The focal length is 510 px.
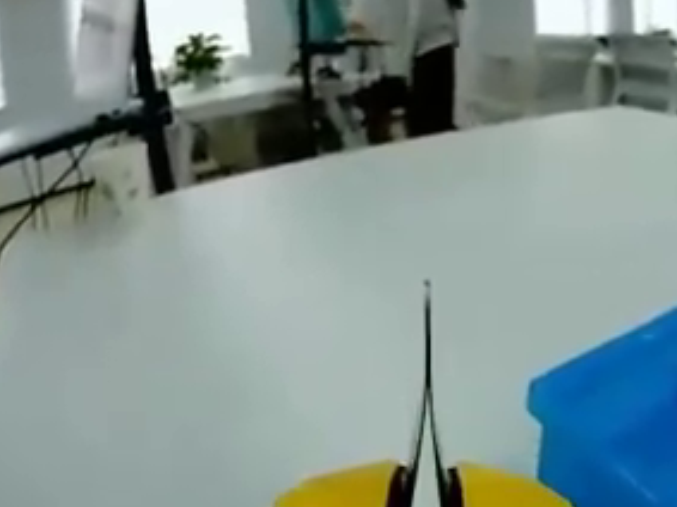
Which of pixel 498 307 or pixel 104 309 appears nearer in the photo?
pixel 498 307

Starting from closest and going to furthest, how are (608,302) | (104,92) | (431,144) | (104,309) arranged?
(608,302) < (104,309) < (104,92) < (431,144)

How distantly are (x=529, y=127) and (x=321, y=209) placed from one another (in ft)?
1.511

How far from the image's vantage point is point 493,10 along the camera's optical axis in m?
3.673

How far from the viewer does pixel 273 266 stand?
1.293 feet

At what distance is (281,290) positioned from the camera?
35.5 cm

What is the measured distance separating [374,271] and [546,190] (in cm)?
23.4

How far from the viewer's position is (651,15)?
14.830ft

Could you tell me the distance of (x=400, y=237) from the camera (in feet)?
1.370

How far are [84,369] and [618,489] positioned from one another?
0.290m

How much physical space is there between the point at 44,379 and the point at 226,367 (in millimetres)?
126

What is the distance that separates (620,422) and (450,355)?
103mm

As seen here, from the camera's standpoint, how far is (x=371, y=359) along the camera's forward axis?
26.8 cm

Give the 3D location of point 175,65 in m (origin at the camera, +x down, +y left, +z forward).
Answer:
(-1.114, 1.024, 2.833)

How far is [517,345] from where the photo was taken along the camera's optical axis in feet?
0.854

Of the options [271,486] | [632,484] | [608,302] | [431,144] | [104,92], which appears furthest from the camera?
[431,144]

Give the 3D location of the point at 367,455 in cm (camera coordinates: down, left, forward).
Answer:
(8.7, -1.0, 20.5)

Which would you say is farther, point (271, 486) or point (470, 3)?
point (470, 3)

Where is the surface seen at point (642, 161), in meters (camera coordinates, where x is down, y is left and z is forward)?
(-0.116, -0.385, 0.555)

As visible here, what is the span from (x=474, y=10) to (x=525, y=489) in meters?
4.159

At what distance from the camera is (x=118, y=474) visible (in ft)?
0.670

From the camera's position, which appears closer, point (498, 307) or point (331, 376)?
point (331, 376)

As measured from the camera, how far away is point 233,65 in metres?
4.166
